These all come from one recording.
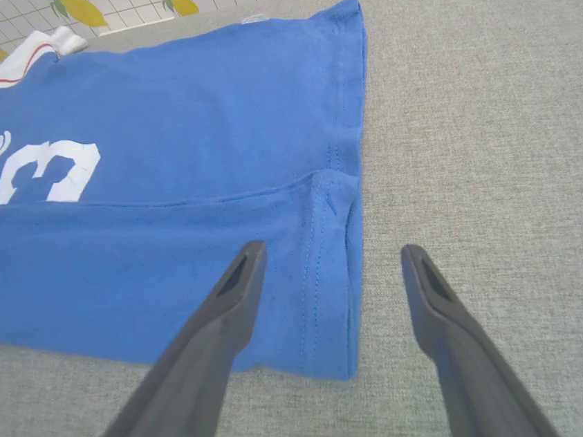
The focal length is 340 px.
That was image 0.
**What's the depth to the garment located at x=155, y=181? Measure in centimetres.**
21.5

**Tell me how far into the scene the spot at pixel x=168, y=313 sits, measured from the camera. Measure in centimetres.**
17.1

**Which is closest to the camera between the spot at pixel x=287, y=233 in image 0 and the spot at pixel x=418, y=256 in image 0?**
spot at pixel x=418, y=256 in image 0

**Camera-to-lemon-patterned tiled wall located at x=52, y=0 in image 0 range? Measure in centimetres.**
85.1

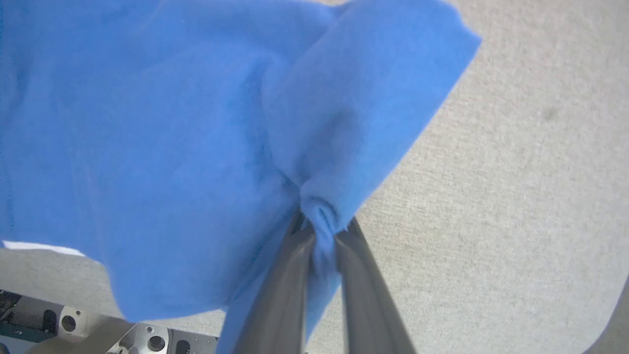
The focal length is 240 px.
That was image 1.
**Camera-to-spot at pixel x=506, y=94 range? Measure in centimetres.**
15.7

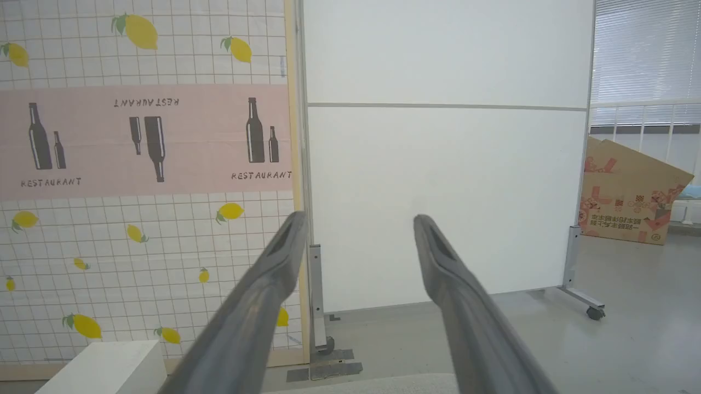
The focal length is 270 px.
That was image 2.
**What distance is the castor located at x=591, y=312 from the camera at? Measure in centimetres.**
107.2

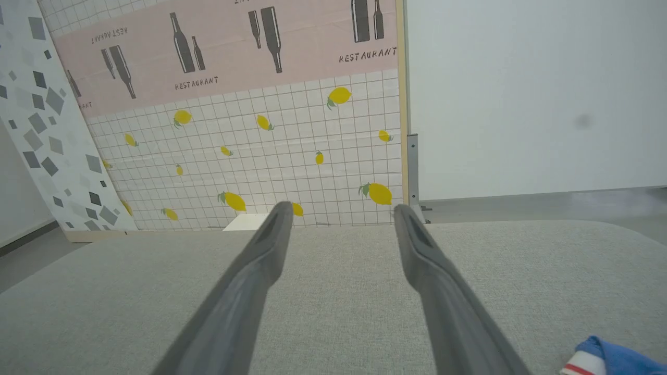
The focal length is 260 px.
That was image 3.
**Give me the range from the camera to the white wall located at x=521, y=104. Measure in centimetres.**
90.6

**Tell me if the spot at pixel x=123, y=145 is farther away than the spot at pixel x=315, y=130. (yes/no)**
yes

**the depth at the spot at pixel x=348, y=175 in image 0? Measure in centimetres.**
16.6

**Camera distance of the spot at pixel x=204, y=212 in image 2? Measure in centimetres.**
81.0

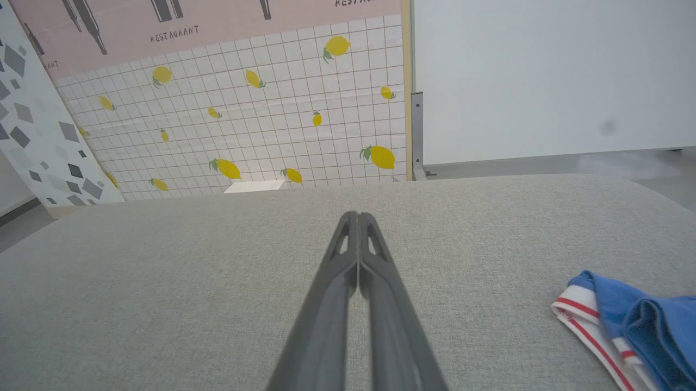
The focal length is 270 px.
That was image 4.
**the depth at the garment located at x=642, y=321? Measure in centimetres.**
15.6

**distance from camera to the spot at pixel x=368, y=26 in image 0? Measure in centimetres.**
25.3

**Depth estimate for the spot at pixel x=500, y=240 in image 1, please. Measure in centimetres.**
17.1

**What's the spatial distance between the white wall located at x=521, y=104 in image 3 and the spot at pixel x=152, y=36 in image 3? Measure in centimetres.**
130.8

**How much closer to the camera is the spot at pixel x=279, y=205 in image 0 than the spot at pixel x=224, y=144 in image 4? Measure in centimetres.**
80.6

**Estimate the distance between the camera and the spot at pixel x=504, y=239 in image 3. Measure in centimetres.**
36.8

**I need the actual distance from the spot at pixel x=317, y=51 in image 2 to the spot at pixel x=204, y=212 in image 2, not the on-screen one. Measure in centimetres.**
65.3

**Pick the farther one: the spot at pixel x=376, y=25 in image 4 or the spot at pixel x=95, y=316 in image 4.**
spot at pixel x=376, y=25 in image 4

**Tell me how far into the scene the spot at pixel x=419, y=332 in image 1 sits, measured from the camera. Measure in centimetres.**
17.7

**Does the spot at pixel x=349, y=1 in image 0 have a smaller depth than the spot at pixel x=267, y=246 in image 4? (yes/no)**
yes

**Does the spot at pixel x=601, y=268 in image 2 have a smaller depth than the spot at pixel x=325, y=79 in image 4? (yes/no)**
no

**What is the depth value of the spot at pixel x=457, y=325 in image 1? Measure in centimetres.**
18.0

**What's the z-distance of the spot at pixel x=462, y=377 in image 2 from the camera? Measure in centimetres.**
6.5

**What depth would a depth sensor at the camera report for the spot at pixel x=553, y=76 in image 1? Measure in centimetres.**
16.0

